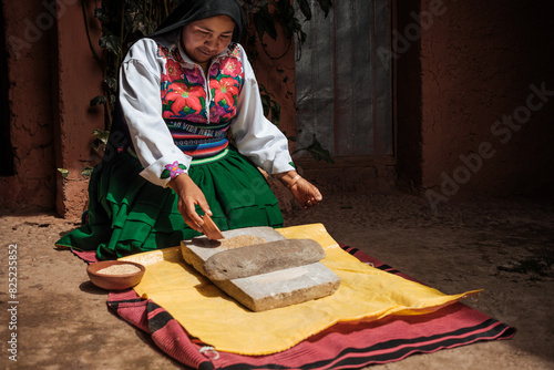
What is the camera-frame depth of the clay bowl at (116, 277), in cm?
211.1
